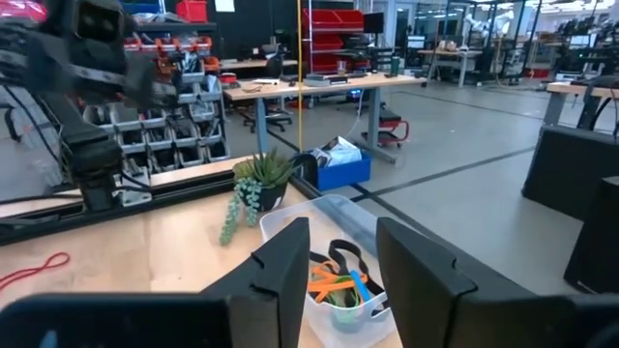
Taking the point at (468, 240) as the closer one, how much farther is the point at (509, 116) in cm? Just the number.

243

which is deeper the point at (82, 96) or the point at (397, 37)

point at (397, 37)

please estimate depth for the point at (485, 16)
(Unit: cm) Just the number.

561

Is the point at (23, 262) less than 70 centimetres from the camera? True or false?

True

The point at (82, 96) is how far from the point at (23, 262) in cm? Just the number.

31

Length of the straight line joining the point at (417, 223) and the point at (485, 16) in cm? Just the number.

539

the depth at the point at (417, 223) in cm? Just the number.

201

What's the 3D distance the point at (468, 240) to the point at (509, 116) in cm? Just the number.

324

